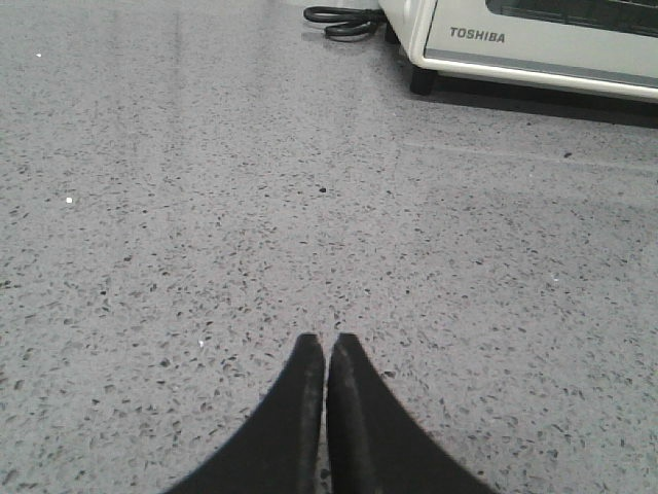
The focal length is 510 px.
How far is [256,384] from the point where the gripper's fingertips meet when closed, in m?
0.053

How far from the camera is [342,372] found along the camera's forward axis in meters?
0.093

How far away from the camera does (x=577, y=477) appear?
15.0cm

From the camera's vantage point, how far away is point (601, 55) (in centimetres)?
36.7

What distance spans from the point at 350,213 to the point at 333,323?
0.075m

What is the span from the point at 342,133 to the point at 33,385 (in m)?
0.224

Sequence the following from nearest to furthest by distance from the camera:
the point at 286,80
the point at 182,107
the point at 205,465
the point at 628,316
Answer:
the point at 205,465 → the point at 628,316 → the point at 182,107 → the point at 286,80

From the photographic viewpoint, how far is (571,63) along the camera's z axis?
0.369 metres

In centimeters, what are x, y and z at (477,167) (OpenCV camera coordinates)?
(8.9, -3.6, 30.6)

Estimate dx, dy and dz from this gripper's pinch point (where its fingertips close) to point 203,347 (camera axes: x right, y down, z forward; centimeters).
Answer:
(-4.2, 0.7, 5.3)

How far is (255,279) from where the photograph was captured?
0.656ft

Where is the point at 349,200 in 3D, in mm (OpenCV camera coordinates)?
(10, -14, 257)

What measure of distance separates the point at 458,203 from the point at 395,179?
0.037 meters

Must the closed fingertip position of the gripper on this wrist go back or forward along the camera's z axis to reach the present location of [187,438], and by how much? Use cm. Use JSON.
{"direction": "forward", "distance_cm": 2.7}

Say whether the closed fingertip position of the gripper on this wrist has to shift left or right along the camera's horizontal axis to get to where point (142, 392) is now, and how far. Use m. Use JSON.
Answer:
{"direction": "left", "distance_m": 0.056}

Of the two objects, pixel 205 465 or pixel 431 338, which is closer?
pixel 205 465

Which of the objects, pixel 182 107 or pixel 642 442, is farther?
pixel 182 107

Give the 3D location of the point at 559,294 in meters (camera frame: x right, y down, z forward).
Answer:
(0.098, 0.029, 0.218)

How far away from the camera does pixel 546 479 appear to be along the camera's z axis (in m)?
0.148

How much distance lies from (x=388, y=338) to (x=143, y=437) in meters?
0.086

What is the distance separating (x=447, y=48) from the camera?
363 millimetres

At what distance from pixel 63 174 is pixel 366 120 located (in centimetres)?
18.7

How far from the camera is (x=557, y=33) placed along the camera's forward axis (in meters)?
0.357

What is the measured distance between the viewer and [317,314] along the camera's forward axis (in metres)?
0.189

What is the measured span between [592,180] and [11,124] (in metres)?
0.334

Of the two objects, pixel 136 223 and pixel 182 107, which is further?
pixel 182 107

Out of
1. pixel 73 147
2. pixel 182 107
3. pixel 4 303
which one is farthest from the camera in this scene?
pixel 182 107
